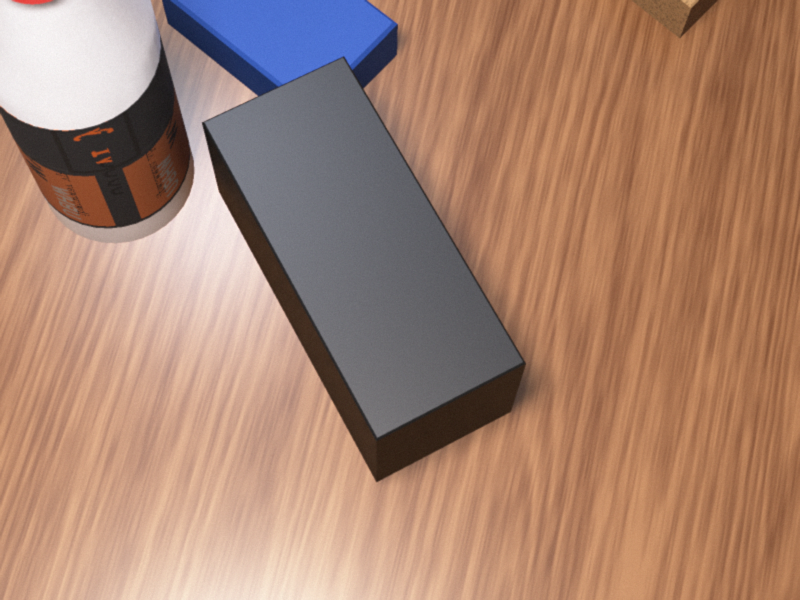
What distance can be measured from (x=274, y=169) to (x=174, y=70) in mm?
105

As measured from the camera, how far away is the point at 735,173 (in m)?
0.586

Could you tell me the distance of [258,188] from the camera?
51.4 cm

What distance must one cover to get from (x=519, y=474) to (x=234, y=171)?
5.91 inches

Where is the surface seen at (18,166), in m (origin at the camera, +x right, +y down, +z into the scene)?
(-0.149, -0.052, 0.583)

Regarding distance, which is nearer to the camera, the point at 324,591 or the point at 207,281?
the point at 324,591

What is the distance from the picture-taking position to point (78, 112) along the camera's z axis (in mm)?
471

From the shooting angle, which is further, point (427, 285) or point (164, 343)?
point (164, 343)

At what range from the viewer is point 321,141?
52.0cm

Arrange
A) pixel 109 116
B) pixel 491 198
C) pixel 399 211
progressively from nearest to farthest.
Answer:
1. pixel 109 116
2. pixel 399 211
3. pixel 491 198

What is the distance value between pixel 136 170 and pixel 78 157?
27 mm

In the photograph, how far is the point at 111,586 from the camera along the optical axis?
52.8cm

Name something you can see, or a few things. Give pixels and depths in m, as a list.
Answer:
- box (363,268): 0.505 m

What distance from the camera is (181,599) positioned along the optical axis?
1.728ft

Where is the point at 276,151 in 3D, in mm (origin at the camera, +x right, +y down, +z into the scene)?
(-43, -52, 519)

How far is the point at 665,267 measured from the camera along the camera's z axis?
0.572m

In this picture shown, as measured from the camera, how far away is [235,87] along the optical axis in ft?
1.954

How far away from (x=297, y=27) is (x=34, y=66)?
0.469ft
